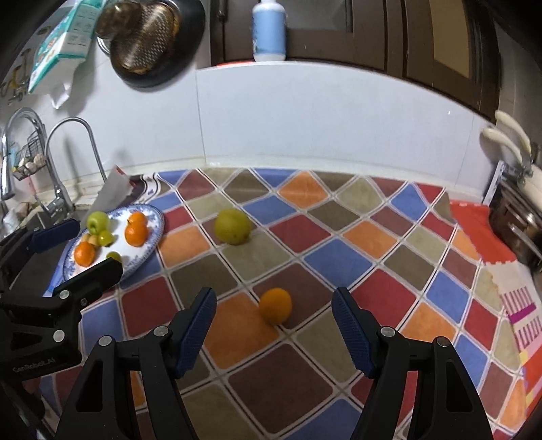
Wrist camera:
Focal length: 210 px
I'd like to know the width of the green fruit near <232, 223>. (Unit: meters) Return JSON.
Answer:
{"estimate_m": 0.048}
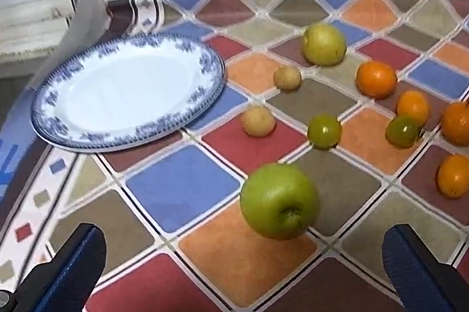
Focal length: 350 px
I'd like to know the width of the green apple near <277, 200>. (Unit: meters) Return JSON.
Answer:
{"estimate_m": 0.050}
